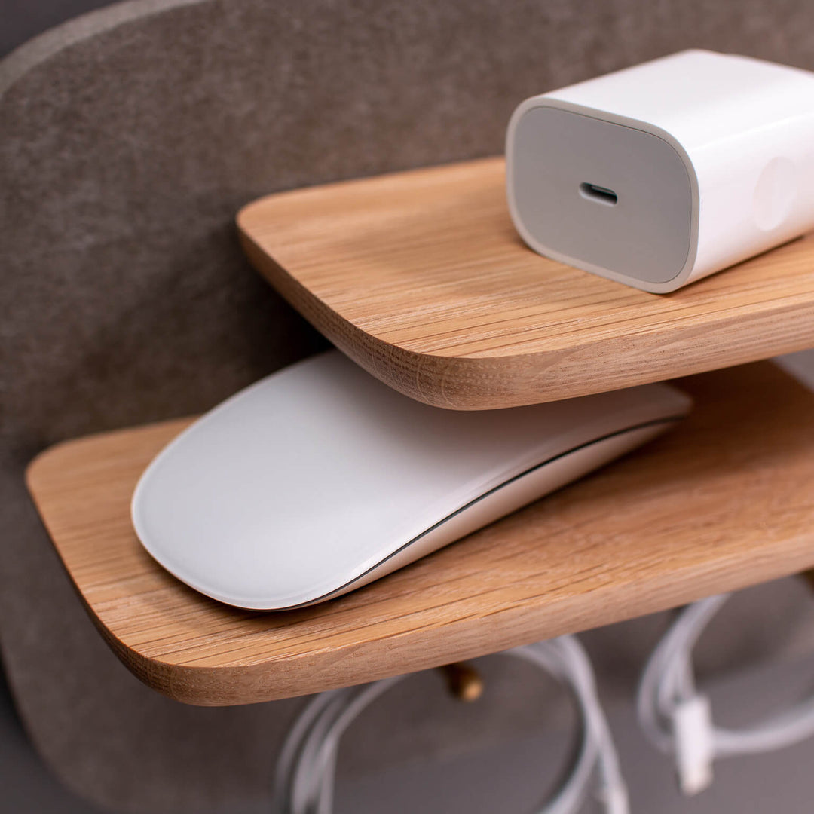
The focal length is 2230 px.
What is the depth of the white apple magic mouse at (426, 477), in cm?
43.7
